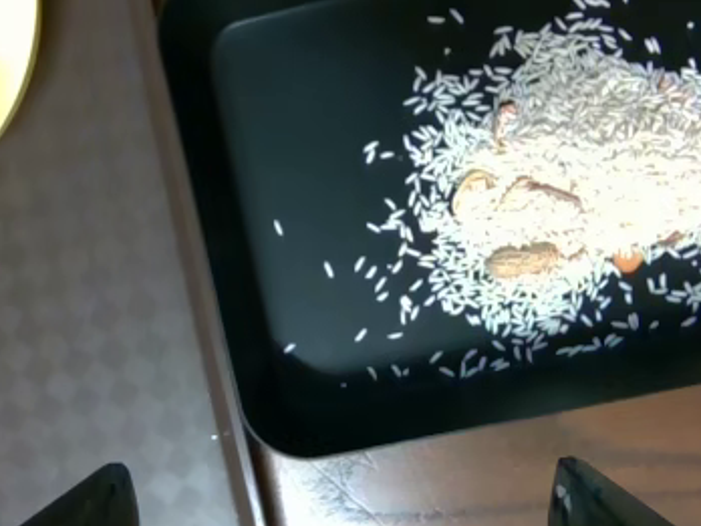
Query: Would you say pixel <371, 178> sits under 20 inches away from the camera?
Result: yes
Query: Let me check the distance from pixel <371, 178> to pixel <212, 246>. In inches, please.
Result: Measured point to point, pixel <371, 178> and pixel <212, 246> are 2.8 inches apart.
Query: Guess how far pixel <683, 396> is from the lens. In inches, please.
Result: Looking through the camera, pixel <683, 396> is about 11.0 inches away.
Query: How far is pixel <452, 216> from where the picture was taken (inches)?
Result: In this image, the depth of pixel <452, 216> is roughly 10.8 inches.
